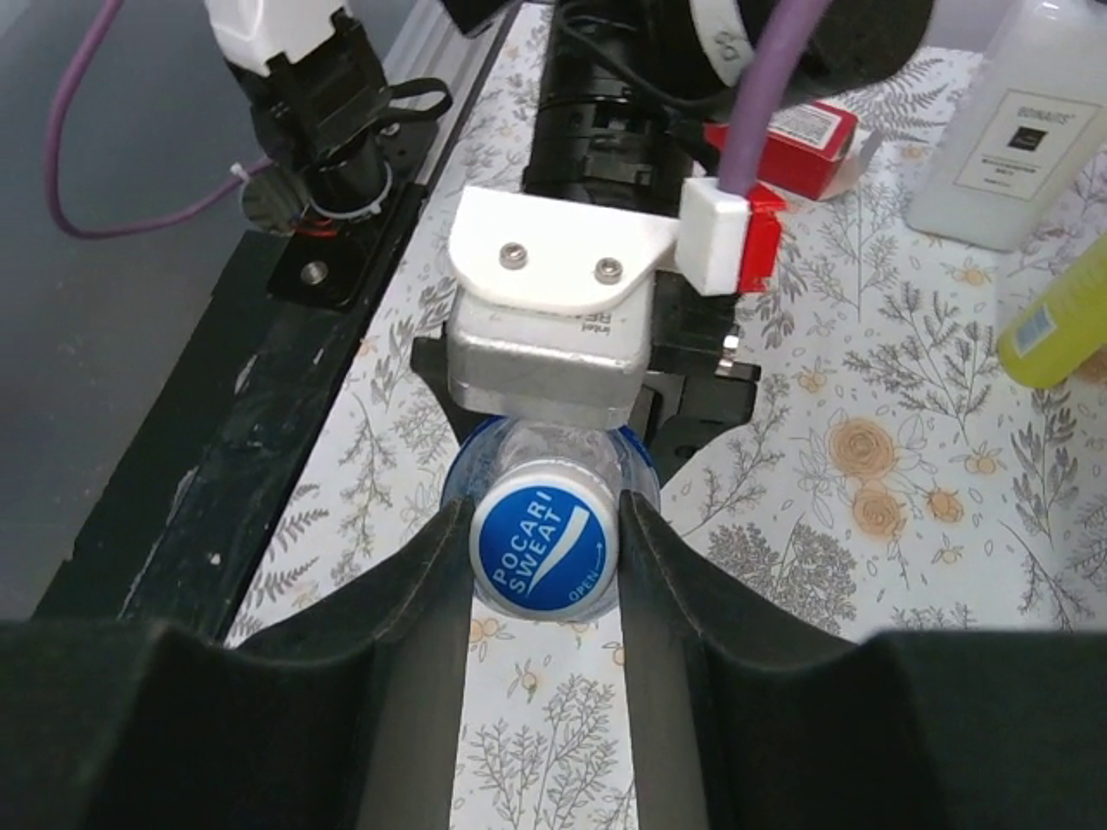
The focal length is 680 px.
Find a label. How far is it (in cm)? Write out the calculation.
Location: (1031, 134)
Edges: (999, 194), (1055, 98)
Size in the image = √((1055 - 999)² + (194 - 98)²) = 111 px
Physical size ≈ 6.4 cm
Depth = focal length × physical size / size in the image = 680 × 6.4 / 111 = 39.2 cm
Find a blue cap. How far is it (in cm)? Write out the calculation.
Location: (543, 536)
Edges: (543, 462), (543, 619)
Size in the image = 619 - 462 = 157 px
Physical size ≈ 3.0 cm
Depth = focal length × physical size / size in the image = 680 × 3.0 / 157 = 13.0 cm
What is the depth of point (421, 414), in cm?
44.7
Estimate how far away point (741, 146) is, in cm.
12.2
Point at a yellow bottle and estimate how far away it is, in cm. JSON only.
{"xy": [1059, 332], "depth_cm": 37.9}
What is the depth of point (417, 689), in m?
0.08
